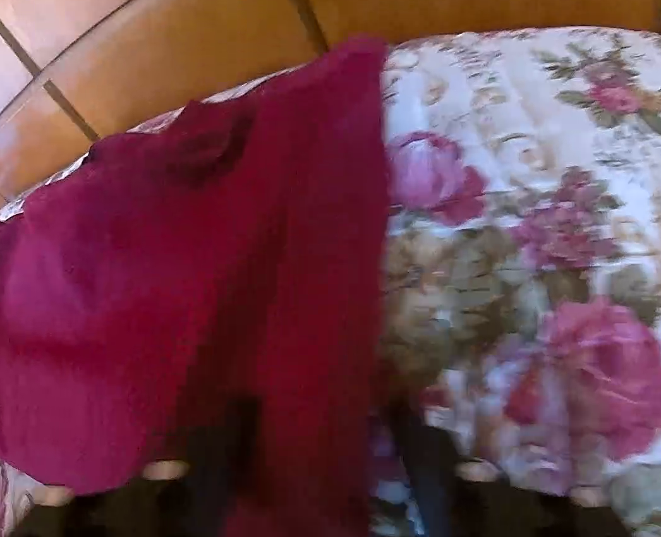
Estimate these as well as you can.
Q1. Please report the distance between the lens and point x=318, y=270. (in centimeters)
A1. Roughly 16.0 centimetres from the viewpoint.

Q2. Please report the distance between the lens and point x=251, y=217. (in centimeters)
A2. Roughly 18.1 centimetres from the viewpoint.

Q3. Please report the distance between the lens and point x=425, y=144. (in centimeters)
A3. Roughly 20.2 centimetres from the viewpoint.

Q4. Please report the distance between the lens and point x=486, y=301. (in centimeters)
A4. Roughly 14.3 centimetres from the viewpoint.

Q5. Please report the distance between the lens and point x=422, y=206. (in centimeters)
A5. Roughly 18.1 centimetres from the viewpoint.

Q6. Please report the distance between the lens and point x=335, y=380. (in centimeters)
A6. Roughly 13.4 centimetres from the viewpoint.

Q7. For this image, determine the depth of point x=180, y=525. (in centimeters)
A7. Close to 6.3 centimetres.

